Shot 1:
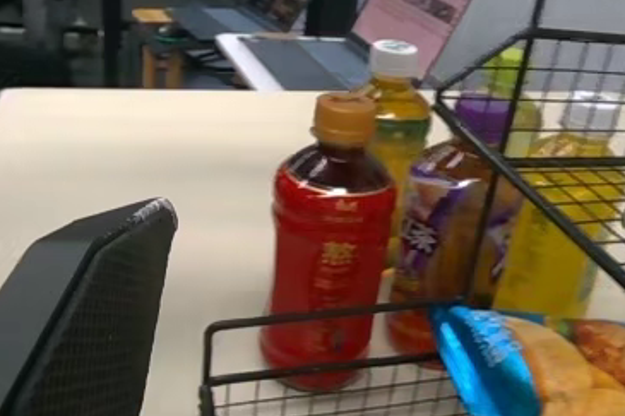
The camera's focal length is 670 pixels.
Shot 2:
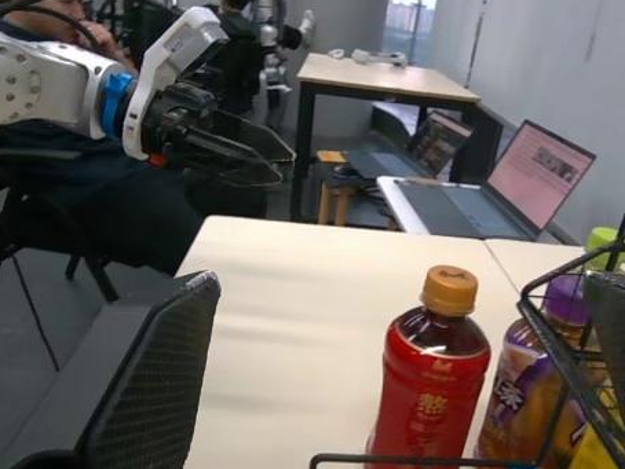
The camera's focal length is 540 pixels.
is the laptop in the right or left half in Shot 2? right
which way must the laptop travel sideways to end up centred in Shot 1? left
